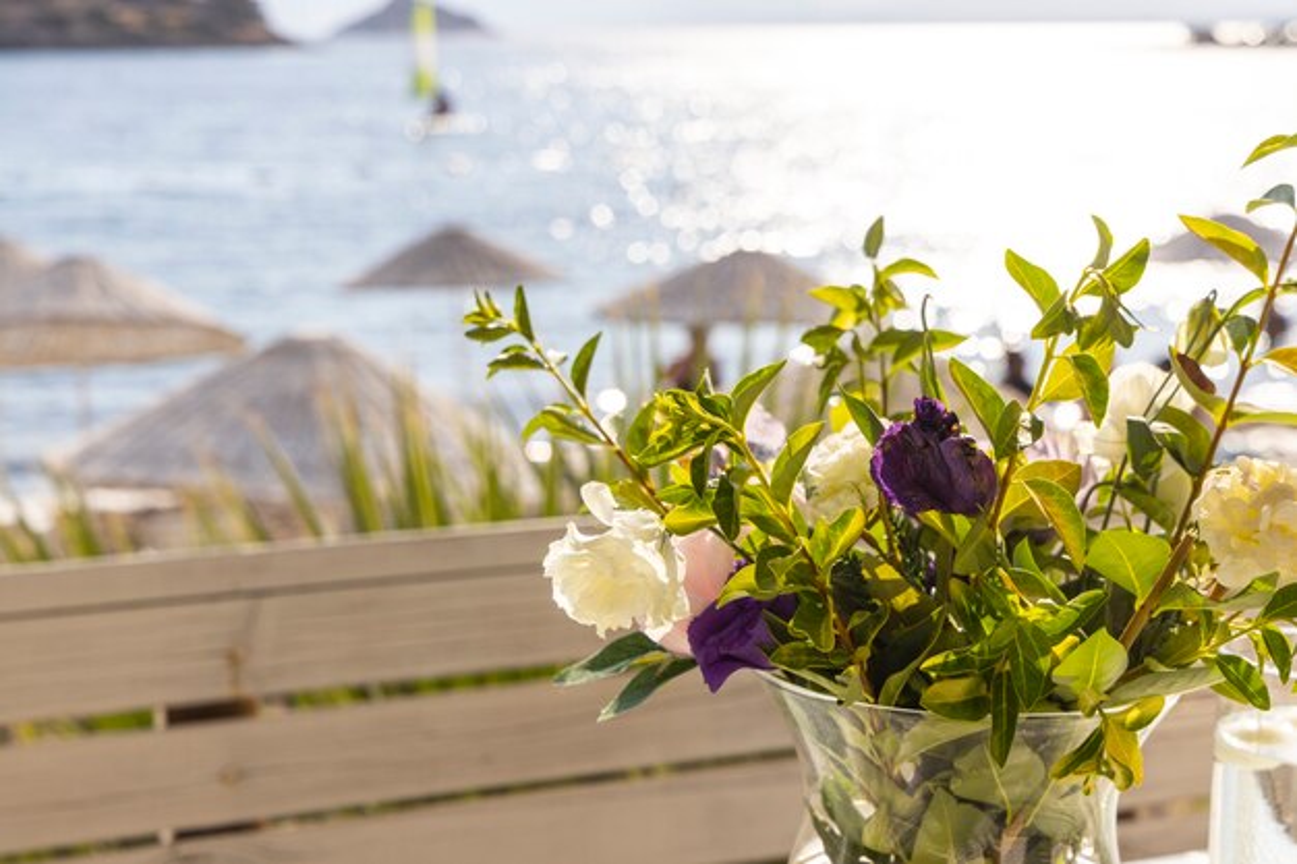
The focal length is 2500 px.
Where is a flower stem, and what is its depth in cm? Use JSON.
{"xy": [1208, 458], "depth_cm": 133.3}
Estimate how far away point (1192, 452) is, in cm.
135.0
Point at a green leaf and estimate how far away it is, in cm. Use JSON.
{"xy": [1165, 684], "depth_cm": 129.6}
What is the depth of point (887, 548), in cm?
137.6
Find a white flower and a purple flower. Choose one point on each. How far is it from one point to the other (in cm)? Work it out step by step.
White flower: at (618, 568), depth ≈ 125.9 cm
Purple flower: at (933, 465), depth ≈ 125.0 cm
Offset in the image plane ≈ 16.6 cm
Depth offset = 125.9 − 125.0 = 0.9 cm
Straight-line distance = √(offset in the image plane² + depth offset²) = √(16.6² + 0.9²) = 16.6 cm
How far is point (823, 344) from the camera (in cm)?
151.0
